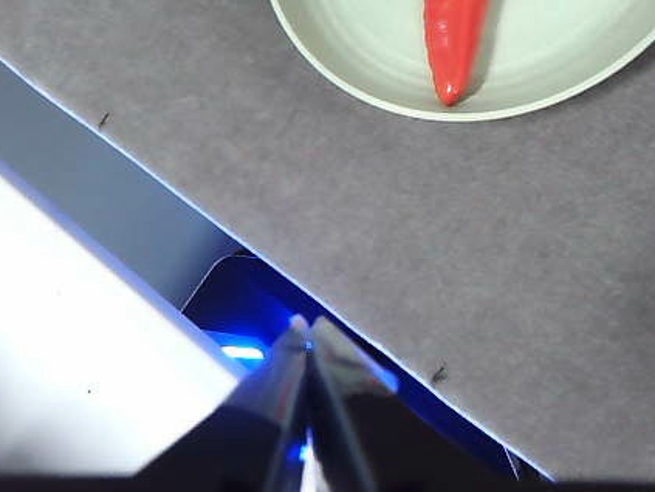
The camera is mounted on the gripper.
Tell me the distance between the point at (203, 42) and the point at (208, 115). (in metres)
Approximately 0.039 m.
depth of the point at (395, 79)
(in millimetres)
Roughly 322 mm.
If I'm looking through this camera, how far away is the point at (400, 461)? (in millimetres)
Around 84 mm.
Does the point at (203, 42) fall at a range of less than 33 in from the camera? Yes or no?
Yes.
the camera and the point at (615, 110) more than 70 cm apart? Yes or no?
No.
